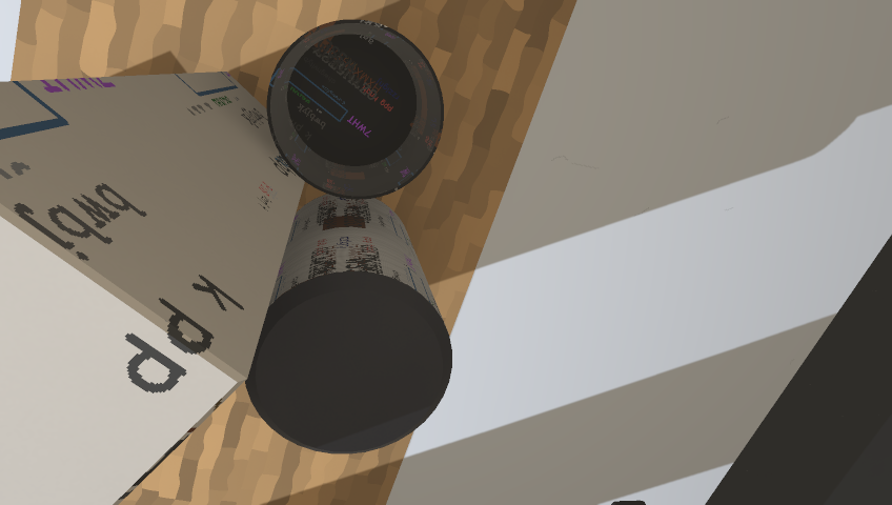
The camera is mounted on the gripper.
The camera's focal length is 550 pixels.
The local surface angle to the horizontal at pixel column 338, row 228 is 90 deg.
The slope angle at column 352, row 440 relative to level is 0 deg.
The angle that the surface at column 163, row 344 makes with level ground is 0 deg.
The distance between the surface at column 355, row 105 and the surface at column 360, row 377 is 5 inches.
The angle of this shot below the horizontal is 68 deg.
